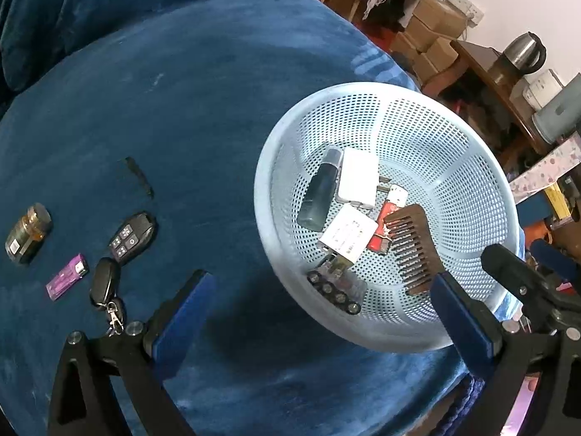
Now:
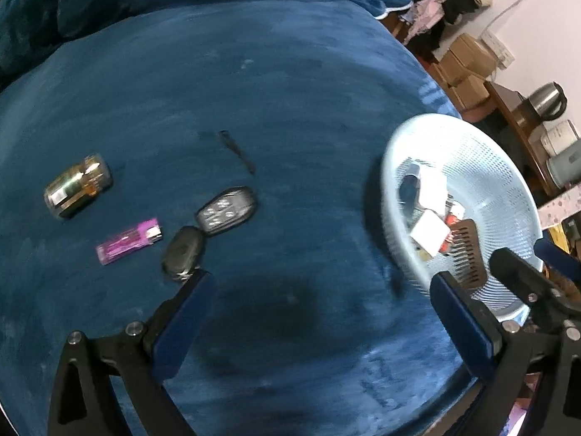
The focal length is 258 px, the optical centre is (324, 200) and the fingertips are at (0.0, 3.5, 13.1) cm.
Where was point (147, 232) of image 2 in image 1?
[76, 267]
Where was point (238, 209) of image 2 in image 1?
[139, 235]
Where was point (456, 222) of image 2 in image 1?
[394, 211]
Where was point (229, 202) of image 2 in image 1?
[131, 230]
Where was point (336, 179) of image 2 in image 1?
[236, 185]
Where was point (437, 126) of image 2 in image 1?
[356, 96]
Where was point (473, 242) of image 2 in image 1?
[420, 233]
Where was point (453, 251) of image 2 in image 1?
[394, 247]
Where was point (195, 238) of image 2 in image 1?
[109, 269]
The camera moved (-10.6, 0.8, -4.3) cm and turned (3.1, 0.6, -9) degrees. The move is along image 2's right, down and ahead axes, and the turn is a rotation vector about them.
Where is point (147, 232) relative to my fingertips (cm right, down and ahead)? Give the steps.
In image 1: (76, 267)
Lens distortion: too large to triangulate
Estimated depth ≈ 20.7 cm
Right of the camera ≈ -17.4 cm
Down from the camera ≈ 3.1 cm
From the fingertips = (right, down, depth) - fingertips = (-17.4, 3.1, 20.7) - (0.0, 3.5, 13.1) = (-17.4, -0.4, 7.6) cm
Is that point where the fingertips would close? no
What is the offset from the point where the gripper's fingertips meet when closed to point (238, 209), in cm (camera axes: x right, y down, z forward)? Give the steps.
In image 1: (139, 235)
Lens distortion: too large to triangulate
Estimated depth ≈ 24.3 cm
Right of the camera ≈ -8.5 cm
Down from the camera ≈ 0.9 cm
From the fingertips = (right, down, depth) - fingertips = (-8.5, 0.9, 24.3) - (0.0, 3.5, 13.1) = (-8.5, -2.6, 11.2) cm
Is that point where the fingertips would close? no
